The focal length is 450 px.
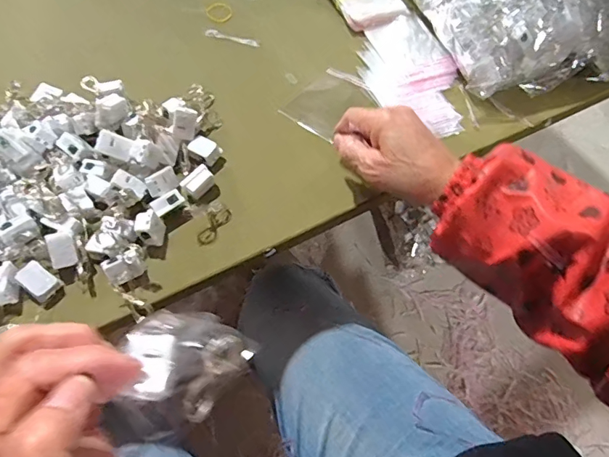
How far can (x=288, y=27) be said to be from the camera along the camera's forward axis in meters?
0.526

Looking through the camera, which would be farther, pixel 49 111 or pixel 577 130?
pixel 577 130

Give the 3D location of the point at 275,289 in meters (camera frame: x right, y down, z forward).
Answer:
(-0.028, 0.061, 0.462)

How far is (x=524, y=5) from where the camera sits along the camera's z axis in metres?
0.410

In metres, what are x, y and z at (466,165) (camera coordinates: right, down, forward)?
(0.121, -0.047, 0.326)

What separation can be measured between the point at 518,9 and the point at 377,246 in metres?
0.642

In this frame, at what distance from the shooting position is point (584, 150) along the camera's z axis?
44.84 inches

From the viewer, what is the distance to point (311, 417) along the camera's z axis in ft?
1.384

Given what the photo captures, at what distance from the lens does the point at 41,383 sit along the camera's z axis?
7.09 inches

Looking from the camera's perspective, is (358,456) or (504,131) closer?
(358,456)

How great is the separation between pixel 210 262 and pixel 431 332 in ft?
2.146

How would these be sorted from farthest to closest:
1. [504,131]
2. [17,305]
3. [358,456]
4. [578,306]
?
1. [504,131]
2. [358,456]
3. [17,305]
4. [578,306]

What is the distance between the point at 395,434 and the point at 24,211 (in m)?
0.358

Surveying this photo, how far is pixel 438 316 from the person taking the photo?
0.914 meters

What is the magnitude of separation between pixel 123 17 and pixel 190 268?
34.2 cm

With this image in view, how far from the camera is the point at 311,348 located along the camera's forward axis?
0.426 m

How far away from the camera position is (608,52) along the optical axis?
1.463 feet

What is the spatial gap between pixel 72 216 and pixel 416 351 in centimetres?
68.9

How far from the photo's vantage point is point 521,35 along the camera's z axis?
1.333 feet

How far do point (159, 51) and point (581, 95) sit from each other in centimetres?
46.4

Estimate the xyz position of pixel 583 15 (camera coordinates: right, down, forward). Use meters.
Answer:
(0.282, -0.215, 0.428)

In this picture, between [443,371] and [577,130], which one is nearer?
[443,371]

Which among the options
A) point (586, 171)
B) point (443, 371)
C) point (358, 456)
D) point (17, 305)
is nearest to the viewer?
point (17, 305)
